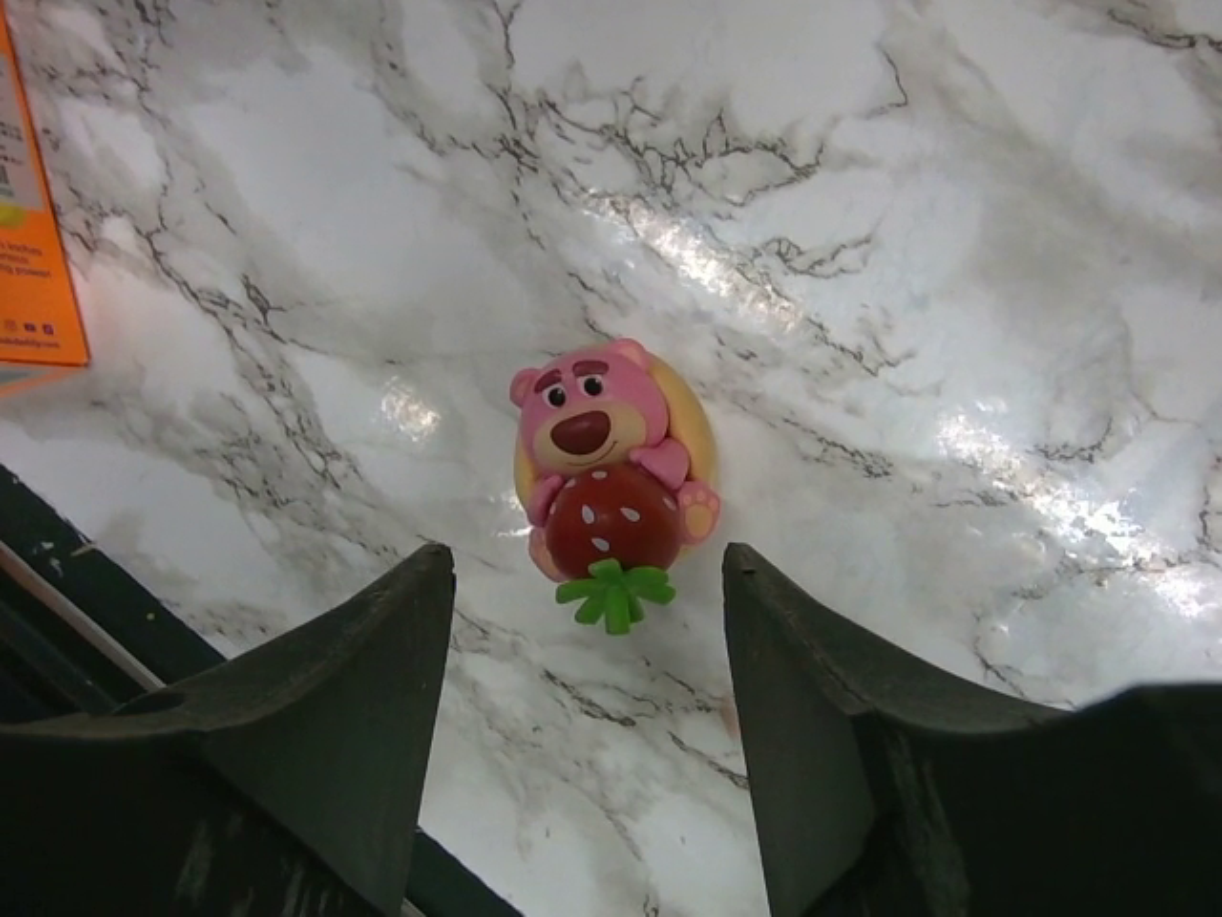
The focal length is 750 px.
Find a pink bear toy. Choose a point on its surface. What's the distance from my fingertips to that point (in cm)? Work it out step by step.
Where the fingertips would meet: at (585, 562), depth ≈ 14.9 cm
Pink bear toy: at (604, 405), depth ≈ 17.5 cm
Forward = object depth - fingertip depth = 17.5 - 14.9 = 2.6 cm
Right of the fingertips ≈ 0.3 cm
Down from the fingertips ≈ -3.3 cm
Total distance = √(forward² + right² + down²) = √(2.6² + 0.3² + (-3.3)²) = 4.2 cm
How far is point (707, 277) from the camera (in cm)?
20.4
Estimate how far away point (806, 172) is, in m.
0.198
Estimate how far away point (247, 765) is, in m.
0.066
